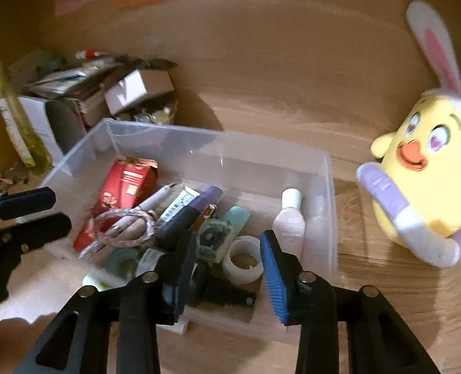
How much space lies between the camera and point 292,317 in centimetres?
6.4

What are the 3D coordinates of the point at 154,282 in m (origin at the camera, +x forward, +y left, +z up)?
(0.072, 0.029, -0.037)

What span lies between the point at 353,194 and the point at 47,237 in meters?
0.318

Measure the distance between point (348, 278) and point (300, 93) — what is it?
22.6cm

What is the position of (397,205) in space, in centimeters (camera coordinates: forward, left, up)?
(14.3, -14.3, -1.6)

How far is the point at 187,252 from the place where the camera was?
0.095 meters

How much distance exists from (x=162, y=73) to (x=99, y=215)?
0.207 meters

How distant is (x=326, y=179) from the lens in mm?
167

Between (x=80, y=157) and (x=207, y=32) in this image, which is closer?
(x=80, y=157)

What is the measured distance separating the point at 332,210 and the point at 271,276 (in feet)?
0.261

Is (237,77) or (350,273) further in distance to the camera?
(237,77)

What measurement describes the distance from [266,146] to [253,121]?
0.116 metres

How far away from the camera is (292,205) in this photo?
0.703ft

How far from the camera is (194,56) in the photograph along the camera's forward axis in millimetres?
251

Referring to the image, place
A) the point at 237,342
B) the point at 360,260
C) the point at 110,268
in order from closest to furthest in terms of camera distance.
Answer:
1. the point at 237,342
2. the point at 110,268
3. the point at 360,260

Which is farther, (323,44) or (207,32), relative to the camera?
(207,32)

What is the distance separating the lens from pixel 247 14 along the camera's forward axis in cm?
19.2

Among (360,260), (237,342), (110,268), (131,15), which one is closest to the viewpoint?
(237,342)

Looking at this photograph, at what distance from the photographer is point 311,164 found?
0.198m

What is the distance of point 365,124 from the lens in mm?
244

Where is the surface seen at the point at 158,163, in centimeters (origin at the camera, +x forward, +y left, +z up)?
(25.6, 9.0, 2.9)

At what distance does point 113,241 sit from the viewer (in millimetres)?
181

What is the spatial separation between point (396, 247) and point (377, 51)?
9.21 inches
